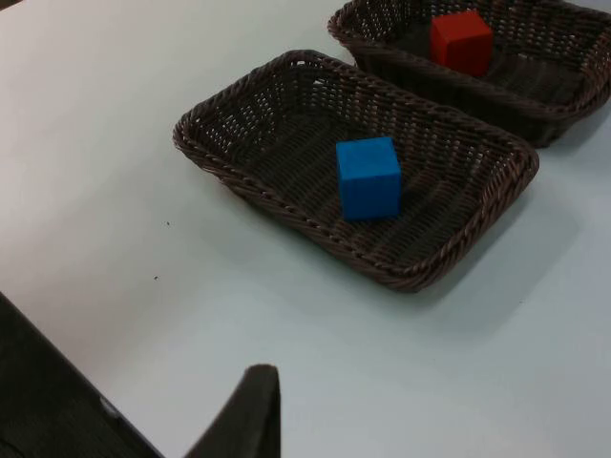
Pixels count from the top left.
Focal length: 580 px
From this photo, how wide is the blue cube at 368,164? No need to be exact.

Roughly 0.05 metres.

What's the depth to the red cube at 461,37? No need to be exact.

Roughly 0.60 metres.

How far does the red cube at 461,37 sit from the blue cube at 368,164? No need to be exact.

My estimate is 0.21 metres.

